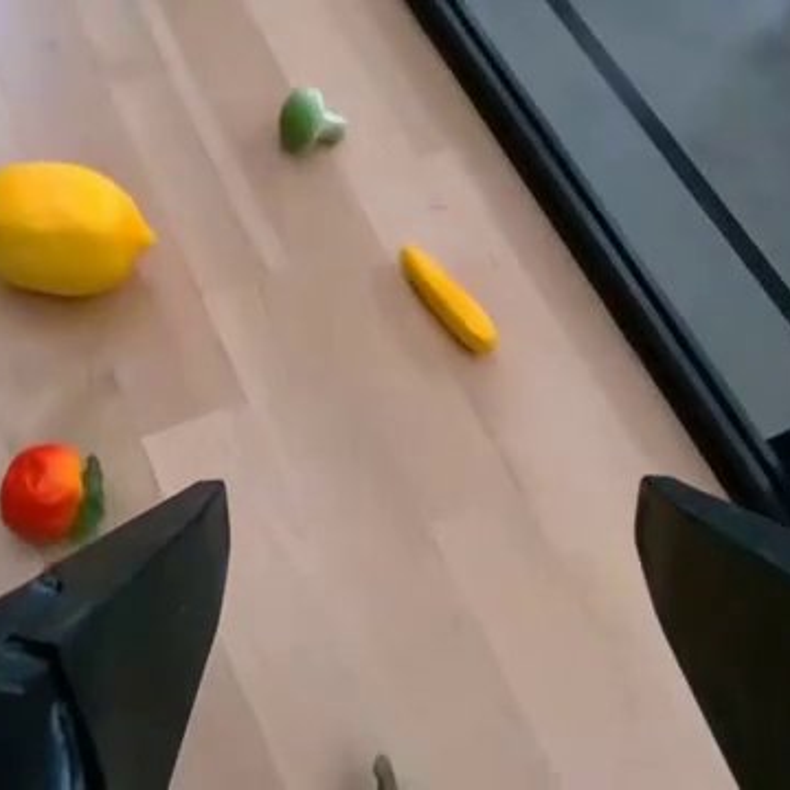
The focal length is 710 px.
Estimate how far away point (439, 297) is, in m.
0.337
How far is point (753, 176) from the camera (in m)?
1.875
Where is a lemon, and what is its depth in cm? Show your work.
Pixel: (55, 227)
Opposite edges: (11, 281), (99, 175)
Apparent size = √((99 - 11)² + (281 - 175)²) = 138 px
True size ≈ 5.4 cm
Distance from the camera = focal length · true size / apparent size = 710 · 5.4 / 138 = 27.8 cm
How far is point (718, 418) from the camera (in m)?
0.342
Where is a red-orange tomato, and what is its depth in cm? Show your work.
Pixel: (40, 490)
Opposite edges: (42, 446), (42, 543)
Apparent size = 543 - 446 = 97 px
True size ≈ 3.3 cm
Distance from the camera = focal length · true size / apparent size = 710 · 3.3 / 97 = 24.2 cm
